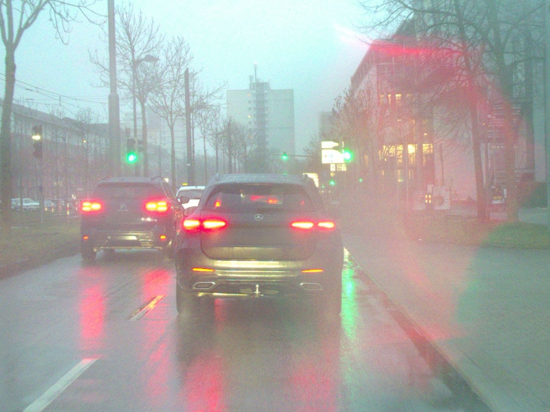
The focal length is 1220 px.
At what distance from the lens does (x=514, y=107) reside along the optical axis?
31.3 metres

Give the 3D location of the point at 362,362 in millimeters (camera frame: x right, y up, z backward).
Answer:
(897, -1593, -12531)

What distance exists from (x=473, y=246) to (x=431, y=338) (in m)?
14.1

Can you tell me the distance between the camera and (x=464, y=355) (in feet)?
35.0

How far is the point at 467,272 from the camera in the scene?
19.9 meters

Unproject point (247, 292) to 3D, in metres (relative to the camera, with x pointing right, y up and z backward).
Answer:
(-0.29, -0.89, -12.73)

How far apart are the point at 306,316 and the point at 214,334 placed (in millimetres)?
982

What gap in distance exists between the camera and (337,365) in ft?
41.3

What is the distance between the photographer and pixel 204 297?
12743mm

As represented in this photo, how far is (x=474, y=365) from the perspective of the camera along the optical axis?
32.4ft

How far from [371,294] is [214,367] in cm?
180

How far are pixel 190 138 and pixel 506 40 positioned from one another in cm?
2003

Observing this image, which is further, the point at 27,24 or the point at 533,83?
the point at 533,83

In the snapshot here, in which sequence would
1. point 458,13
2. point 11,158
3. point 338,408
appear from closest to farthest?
point 338,408
point 11,158
point 458,13

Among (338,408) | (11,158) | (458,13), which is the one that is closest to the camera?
(338,408)

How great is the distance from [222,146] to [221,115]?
34 cm

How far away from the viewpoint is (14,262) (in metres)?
21.0

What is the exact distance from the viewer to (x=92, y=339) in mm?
12175

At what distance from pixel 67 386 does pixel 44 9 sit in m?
20.9

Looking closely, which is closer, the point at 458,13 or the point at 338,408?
the point at 338,408

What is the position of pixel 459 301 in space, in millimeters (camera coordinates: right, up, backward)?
(2303, -1181, -15184)

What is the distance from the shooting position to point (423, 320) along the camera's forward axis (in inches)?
500

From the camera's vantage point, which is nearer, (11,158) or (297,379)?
(297,379)
